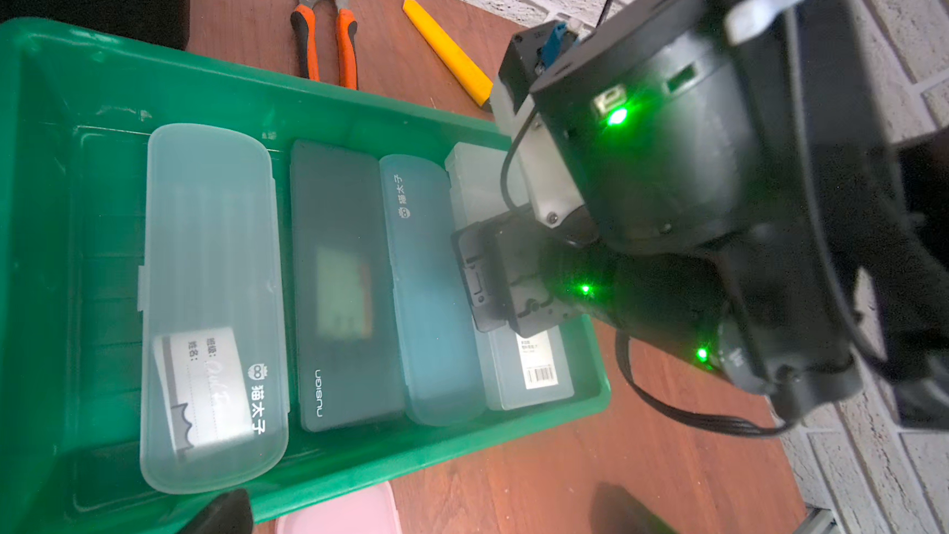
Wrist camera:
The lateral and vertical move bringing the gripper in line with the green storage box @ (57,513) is 7 inches left and 3 inches down.
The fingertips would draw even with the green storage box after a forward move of 2 inches.
